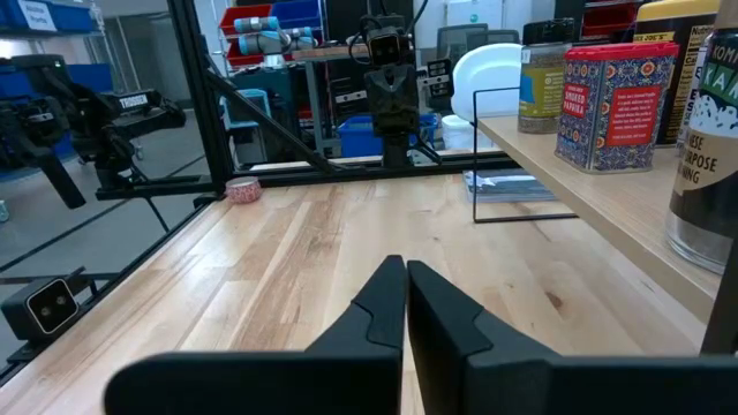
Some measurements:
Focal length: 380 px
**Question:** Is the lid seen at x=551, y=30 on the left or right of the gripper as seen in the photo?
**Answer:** Hmm, right.

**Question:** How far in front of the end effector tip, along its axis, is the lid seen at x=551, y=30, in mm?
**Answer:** Estimated 284 millimeters.

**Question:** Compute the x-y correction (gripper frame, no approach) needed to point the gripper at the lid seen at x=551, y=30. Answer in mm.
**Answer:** Go 156 millimeters to the right and 91 millimeters up.

